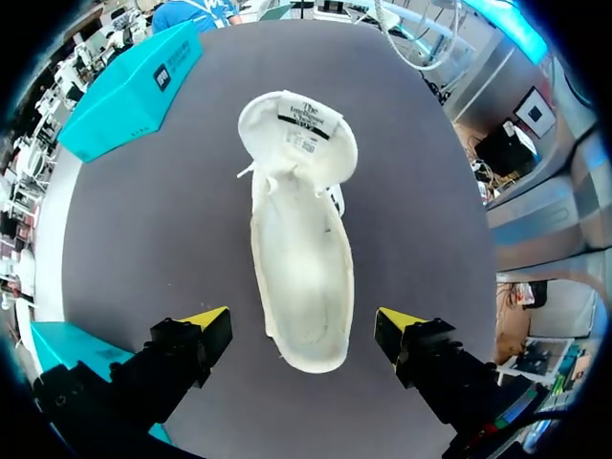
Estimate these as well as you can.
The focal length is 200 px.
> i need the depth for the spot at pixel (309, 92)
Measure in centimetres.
31.8 centimetres from the camera.
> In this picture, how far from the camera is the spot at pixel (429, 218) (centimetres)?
I'd say 27.0 centimetres.
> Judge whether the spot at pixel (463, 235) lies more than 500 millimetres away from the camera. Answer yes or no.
no
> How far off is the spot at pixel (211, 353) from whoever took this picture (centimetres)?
Approximately 7.4 centimetres.
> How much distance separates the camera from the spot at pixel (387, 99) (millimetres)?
I'd estimate 328 millimetres.
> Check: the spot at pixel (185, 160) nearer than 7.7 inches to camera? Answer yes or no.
no
